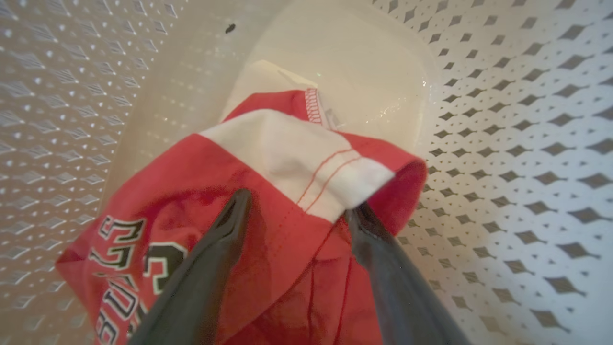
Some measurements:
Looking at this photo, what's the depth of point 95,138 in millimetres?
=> 118
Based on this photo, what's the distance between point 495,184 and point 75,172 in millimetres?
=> 210
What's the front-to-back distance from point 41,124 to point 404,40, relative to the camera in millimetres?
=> 64
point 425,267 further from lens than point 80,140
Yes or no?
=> yes
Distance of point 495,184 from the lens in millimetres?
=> 113
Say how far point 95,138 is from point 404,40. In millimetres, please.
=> 193
